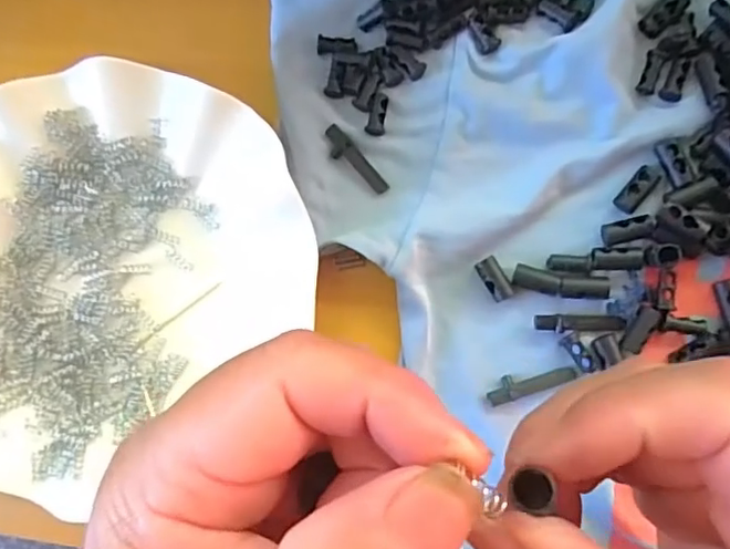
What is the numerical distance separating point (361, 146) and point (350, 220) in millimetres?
32

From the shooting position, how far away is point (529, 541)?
0.124m

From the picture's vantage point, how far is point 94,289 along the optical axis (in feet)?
0.908

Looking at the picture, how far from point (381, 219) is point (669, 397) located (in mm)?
160

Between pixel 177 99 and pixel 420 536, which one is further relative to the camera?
pixel 177 99

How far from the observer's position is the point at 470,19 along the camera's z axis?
0.842 feet

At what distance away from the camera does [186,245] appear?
27.5 centimetres

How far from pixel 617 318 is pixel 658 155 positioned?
65mm

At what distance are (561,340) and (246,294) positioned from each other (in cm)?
13.0

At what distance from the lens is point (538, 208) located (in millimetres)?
251

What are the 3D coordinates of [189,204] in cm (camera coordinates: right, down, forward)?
(-7.6, -3.0, 27.2)

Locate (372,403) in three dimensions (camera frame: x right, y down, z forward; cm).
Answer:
(0.1, 2.3, 11.1)

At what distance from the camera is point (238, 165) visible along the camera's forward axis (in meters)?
0.259

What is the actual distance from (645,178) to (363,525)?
7.60 inches

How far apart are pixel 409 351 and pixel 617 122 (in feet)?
0.403

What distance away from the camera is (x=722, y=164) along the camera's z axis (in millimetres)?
237

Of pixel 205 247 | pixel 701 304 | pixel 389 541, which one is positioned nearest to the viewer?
pixel 389 541

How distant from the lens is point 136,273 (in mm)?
277

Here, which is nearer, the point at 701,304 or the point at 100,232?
the point at 701,304

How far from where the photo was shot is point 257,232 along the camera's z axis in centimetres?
26.3

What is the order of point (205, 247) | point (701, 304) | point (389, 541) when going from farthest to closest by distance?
point (205, 247), point (701, 304), point (389, 541)

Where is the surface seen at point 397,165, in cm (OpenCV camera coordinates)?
(1.4, -4.6, 26.5)

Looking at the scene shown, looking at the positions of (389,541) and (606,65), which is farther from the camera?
(606,65)
